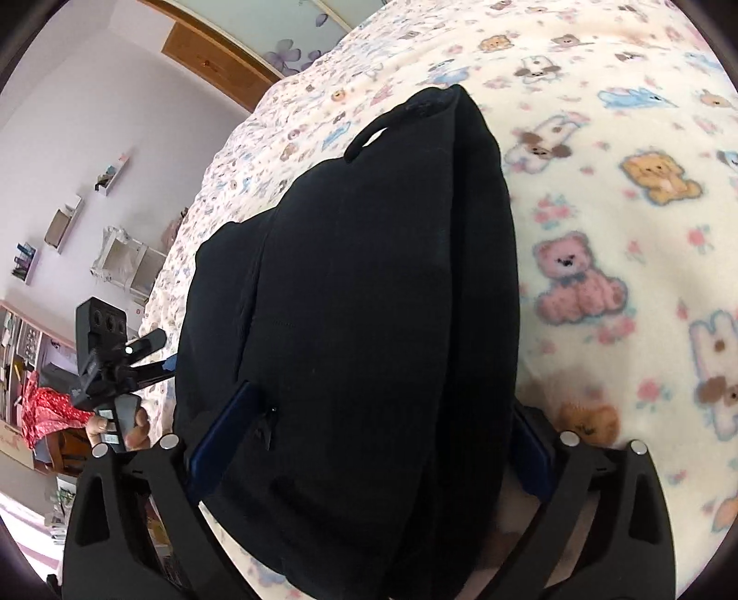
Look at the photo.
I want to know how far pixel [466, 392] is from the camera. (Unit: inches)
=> 3.1 inches
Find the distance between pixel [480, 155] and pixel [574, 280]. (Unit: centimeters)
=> 5.7 centimeters
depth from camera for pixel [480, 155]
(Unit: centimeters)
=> 9.2 centimeters
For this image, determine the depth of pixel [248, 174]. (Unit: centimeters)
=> 49.3 centimeters
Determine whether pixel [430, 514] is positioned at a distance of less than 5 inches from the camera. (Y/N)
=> Y
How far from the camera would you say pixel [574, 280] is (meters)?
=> 0.081 meters
